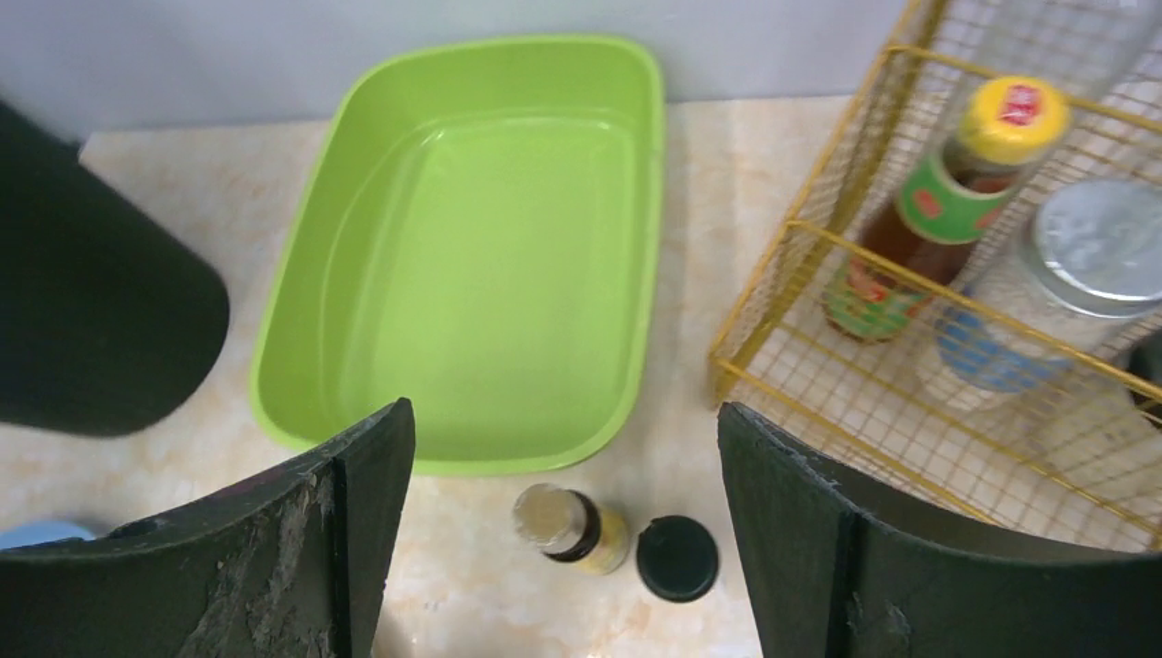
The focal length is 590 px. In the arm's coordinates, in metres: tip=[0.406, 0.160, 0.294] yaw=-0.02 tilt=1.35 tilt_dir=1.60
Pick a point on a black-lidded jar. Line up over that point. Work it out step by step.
Black-lidded jar: pixel (570, 527)
Going straight down, the gripper lands at: (638, 528)
Error right in the image ≈ -0.026 m
Error up in the image ≈ -0.007 m
Image right, in the arm's axes = (cos(yaw), sin(yaw)) = (cos(-0.02), sin(-0.02)) = (1.000, -0.020)
Image up, in the arm's axes = (-sin(yaw), cos(yaw)) = (0.020, 1.000)
Move = error right × image right + error up × image up = -0.026 × (1.000, -0.020) + (-0.007) × (0.020, 1.000) = (-0.026, -0.006) m
New position = tip + move = (0.406, 0.160) + (-0.026, -0.006) = (0.380, 0.154) m
Distance to move = √((-0.026)² + (-0.006)²) = 0.027 m
Lined up before moving (within 0.02 m)? 0.027 ≥ 0.02, so no
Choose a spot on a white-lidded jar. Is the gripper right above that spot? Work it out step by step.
White-lidded jar: pixel (1070, 281)
Going straight down, the gripper lands at: (638, 528)
Error right in the image ≈ 0.181 m
Error up in the image ≈ 0.073 m
Image right, in the arm's axes = (cos(yaw), sin(yaw)) = (cos(-0.02), sin(-0.02)) = (1.000, -0.020)
Image up, in the arm's axes = (-sin(yaw), cos(yaw)) = (0.020, 1.000)
Move = error right × image right + error up × image up = 0.181 × (1.000, -0.020) + 0.073 × (0.020, 1.000) = (0.182, 0.069) m
New position = tip + move = (0.406, 0.160) + (0.182, 0.069) = (0.588, 0.229) m
Distance to move = √(0.182² + 0.069²) = 0.195 m
Lined up (within 0.02 m)? 0.195 ≥ 0.02, so no
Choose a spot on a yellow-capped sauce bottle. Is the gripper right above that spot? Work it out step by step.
Yellow-capped sauce bottle: pixel (925, 229)
Going straight down, the gripper lands at: (638, 528)
Error right in the image ≈ 0.141 m
Error up in the image ≈ 0.113 m
Image right, in the arm's axes = (cos(yaw), sin(yaw)) = (cos(-0.02), sin(-0.02)) = (1.000, -0.020)
Image up, in the arm's axes = (-sin(yaw), cos(yaw)) = (0.020, 1.000)
Move = error right × image right + error up × image up = 0.141 × (1.000, -0.020) + 0.113 × (0.020, 1.000) = (0.143, 0.110) m
New position = tip + move = (0.406, 0.160) + (0.143, 0.110) = (0.549, 0.270) m
Distance to move = √(0.143² + 0.110²) = 0.180 m
Lined up (within 0.02 m)? 0.180 ≥ 0.02, so no
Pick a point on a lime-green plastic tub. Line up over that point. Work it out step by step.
Lime-green plastic tub: pixel (462, 298)
Going straight down, the gripper lands at: (638, 528)
Error right in the image ≈ -0.149 m
Error up in the image ≈ 0.202 m
Image right, in the arm's axes = (cos(yaw), sin(yaw)) = (cos(-0.02), sin(-0.02)) = (1.000, -0.020)
Image up, in the arm's axes = (-sin(yaw), cos(yaw)) = (0.020, 1.000)
Move = error right × image right + error up × image up = -0.149 × (1.000, -0.020) + 0.202 × (0.020, 1.000) = (-0.145, 0.205) m
New position = tip + move = (0.406, 0.160) + (-0.145, 0.205) = (0.261, 0.365) m
Distance to move = √((-0.145)² + 0.205²) = 0.251 m
Lined up before moving (within 0.02 m)? 0.251 ≥ 0.02, so no
